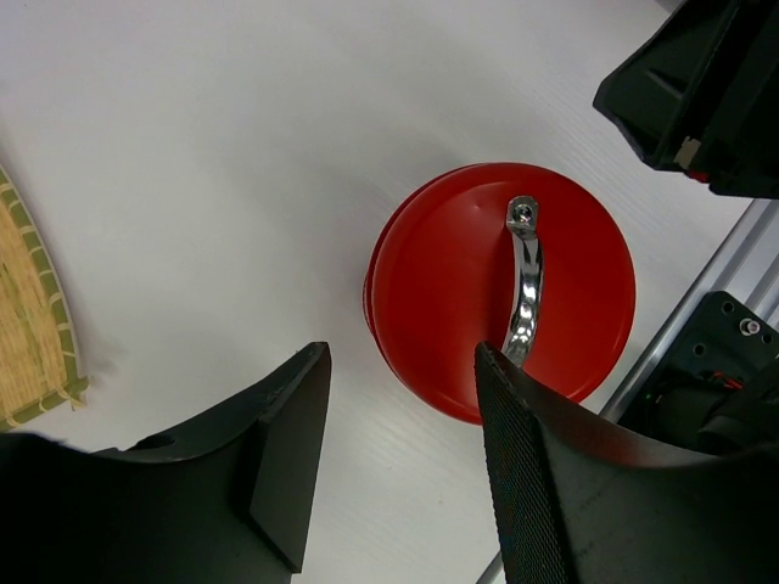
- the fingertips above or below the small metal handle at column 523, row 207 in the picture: below
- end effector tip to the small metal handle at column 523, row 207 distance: 2.9 inches
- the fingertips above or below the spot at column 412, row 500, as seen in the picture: above
